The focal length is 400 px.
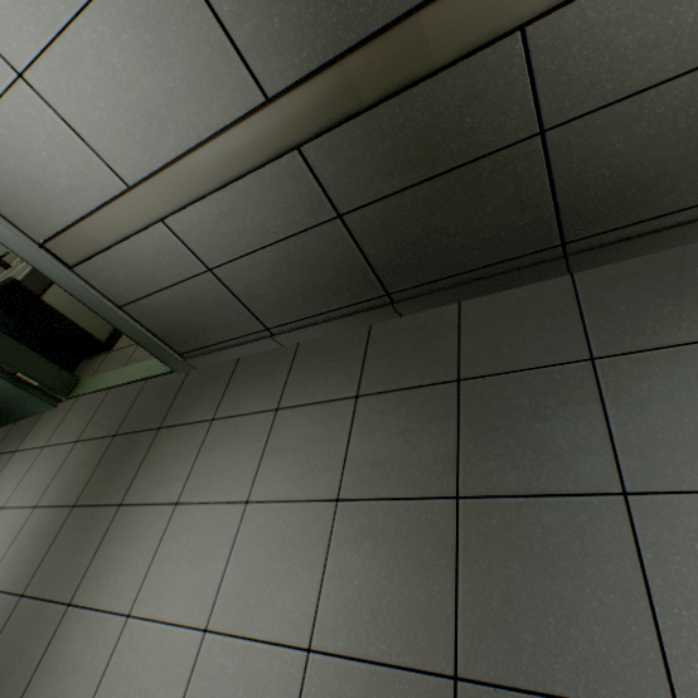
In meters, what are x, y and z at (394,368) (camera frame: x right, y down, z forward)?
(0.22, 0.09, 1.93)

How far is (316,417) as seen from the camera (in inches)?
78.6

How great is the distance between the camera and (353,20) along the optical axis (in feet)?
4.02

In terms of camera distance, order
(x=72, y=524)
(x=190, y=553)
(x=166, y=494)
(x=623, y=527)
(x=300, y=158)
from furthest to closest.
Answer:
1. (x=72, y=524)
2. (x=166, y=494)
3. (x=190, y=553)
4. (x=300, y=158)
5. (x=623, y=527)

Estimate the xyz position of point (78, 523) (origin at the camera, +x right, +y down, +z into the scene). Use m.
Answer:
(-1.63, 1.05, 2.47)

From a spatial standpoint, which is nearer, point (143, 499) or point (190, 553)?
point (190, 553)

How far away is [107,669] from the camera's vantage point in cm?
170

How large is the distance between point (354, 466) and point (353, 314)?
85 cm

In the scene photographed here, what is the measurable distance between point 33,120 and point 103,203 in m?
0.36

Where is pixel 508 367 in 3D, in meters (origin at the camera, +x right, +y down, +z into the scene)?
(0.65, 0.07, 1.62)

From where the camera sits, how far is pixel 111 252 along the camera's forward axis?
218cm

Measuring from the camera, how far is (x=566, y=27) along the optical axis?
1.14 meters

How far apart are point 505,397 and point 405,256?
2.54 feet

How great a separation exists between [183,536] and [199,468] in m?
0.36

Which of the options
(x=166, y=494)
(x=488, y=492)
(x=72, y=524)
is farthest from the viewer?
(x=72, y=524)

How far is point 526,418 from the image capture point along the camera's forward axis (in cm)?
144

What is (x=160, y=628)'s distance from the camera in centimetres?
169

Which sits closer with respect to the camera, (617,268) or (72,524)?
(617,268)

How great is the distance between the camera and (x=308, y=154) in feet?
5.15

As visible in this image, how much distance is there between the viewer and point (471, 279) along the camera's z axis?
1.89 metres

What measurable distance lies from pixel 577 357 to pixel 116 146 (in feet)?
6.62

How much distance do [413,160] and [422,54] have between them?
34 centimetres

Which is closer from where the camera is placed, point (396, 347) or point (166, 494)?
point (396, 347)
